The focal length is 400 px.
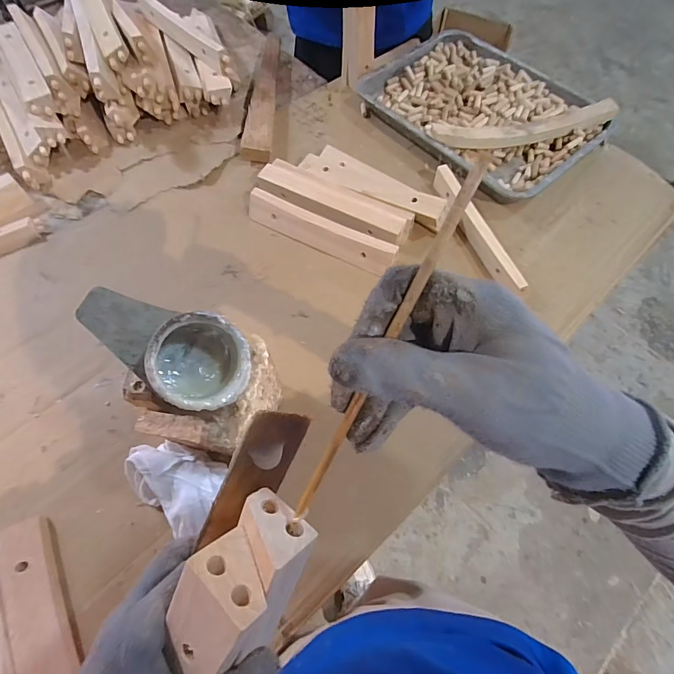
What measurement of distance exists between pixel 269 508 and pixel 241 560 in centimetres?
2.9

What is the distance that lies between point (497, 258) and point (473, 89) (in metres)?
0.40

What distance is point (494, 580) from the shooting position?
1122mm

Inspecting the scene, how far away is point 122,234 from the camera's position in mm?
630

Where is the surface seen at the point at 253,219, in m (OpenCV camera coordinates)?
(-0.134, -0.188, 0.641)

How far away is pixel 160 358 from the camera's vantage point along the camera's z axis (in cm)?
37.0

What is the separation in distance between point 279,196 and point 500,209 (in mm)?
364

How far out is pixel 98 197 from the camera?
0.67 metres

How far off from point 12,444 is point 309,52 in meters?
0.99

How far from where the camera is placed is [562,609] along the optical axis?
42.64 inches

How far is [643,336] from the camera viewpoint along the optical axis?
143.3 cm

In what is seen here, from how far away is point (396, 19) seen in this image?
842 mm

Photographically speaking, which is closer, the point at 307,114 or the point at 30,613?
the point at 30,613

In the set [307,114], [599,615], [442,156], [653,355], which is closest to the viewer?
[442,156]

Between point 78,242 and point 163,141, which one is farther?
point 163,141

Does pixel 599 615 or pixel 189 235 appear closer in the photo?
pixel 189 235

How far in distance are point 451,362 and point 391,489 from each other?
1.175ft

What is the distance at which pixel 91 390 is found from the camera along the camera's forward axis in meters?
0.52

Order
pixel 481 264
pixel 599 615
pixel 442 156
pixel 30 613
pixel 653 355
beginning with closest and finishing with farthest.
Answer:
1. pixel 30 613
2. pixel 481 264
3. pixel 442 156
4. pixel 599 615
5. pixel 653 355

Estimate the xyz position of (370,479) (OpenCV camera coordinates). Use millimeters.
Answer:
(40, 169, 476)

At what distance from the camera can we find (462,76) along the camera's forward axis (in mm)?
769

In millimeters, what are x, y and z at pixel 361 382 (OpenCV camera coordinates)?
(9, 18, 156)

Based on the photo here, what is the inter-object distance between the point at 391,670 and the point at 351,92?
872 mm
